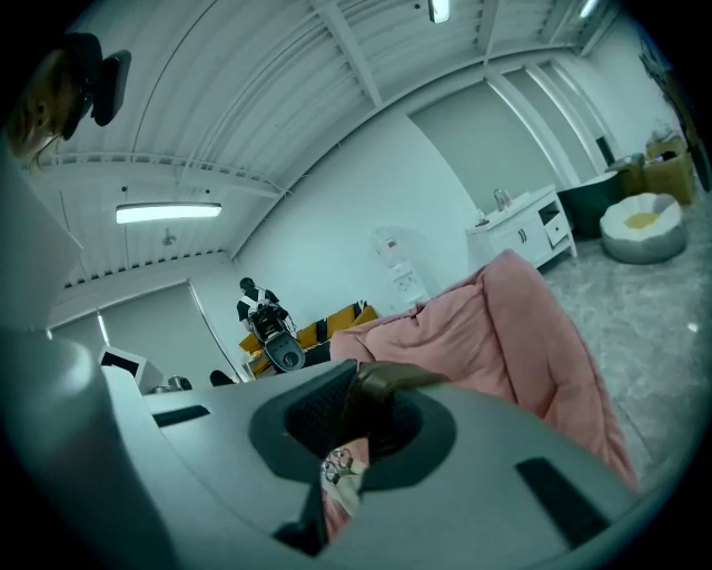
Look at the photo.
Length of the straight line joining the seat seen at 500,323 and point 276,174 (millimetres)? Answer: Around 2833mm, point to point.
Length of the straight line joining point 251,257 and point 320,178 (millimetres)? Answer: Around 1981mm, point to point.
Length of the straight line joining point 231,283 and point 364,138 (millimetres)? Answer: Around 3475mm, point to point.
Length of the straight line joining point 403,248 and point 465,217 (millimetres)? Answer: Around 823mm, point to point.
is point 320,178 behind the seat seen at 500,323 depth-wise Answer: yes
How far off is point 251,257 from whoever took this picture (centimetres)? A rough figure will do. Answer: It's roughly 293cm from the lens.
